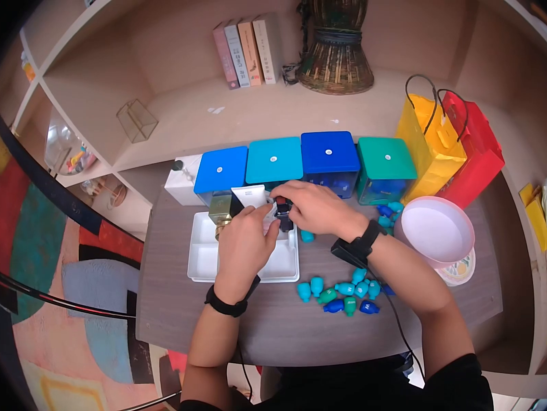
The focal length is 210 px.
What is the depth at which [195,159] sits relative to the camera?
511 mm

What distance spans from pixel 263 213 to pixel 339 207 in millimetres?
120

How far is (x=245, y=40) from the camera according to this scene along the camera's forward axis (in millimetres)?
558

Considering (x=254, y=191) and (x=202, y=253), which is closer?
(x=254, y=191)

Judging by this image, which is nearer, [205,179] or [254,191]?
[254,191]

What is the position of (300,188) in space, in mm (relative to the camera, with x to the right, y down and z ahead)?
(46, -29, 352)

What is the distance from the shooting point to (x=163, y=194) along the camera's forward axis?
0.632 m

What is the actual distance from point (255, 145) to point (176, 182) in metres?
0.219

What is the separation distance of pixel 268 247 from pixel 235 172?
20.7 centimetres

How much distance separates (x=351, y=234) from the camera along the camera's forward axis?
12.13 inches

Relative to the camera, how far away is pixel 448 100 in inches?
12.60

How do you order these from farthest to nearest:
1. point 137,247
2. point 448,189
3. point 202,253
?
point 137,247, point 202,253, point 448,189

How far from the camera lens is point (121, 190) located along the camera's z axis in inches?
55.72

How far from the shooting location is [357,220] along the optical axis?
12.19 inches

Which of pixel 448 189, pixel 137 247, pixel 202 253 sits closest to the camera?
pixel 448 189

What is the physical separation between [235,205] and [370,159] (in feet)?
0.991

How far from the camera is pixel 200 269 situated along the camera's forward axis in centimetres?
48.8

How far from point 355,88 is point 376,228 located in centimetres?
55.0

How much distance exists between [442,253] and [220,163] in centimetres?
56.8

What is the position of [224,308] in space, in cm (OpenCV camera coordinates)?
(-7.9, 15.9, 29.7)

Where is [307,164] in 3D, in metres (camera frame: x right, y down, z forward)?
(0.069, -0.085, 0.431)

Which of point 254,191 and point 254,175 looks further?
point 254,175

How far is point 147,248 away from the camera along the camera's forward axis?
21.15 inches
